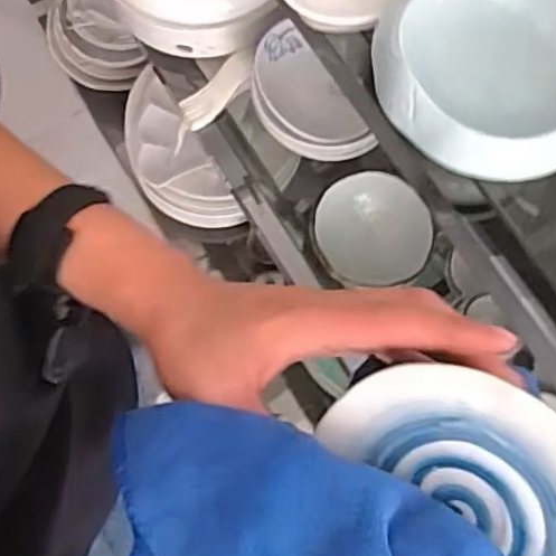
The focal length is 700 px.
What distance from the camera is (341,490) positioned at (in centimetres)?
27.7

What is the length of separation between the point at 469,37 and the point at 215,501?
16.48 inches

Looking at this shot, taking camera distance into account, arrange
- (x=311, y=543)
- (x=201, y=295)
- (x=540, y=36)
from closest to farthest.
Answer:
(x=311, y=543) < (x=201, y=295) < (x=540, y=36)

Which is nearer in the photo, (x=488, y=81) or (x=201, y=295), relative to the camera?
(x=201, y=295)

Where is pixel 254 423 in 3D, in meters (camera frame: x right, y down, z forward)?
(-0.010, 0.058, 0.300)

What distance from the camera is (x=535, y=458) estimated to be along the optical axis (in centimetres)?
28.0

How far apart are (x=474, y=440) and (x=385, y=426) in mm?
35

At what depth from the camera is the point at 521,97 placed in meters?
0.531

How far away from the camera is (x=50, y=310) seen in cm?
39.3

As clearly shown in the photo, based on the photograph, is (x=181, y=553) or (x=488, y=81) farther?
(x=488, y=81)

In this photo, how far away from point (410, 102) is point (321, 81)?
0.396m

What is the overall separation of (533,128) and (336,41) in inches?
8.26

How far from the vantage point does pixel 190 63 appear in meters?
0.988

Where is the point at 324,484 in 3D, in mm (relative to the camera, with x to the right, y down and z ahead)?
(17, 76, 279)

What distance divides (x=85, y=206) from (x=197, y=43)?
612 mm

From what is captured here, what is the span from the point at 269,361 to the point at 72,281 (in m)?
0.129

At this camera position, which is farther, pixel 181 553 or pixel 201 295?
pixel 201 295

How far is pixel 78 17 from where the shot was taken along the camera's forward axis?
135.7 centimetres

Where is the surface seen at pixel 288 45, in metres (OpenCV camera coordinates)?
(0.014, -0.313, 0.903)

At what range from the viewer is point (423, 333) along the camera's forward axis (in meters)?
0.287

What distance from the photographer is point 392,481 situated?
0.291 m

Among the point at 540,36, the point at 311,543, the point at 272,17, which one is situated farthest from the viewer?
the point at 272,17

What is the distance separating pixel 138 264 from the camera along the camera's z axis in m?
0.364
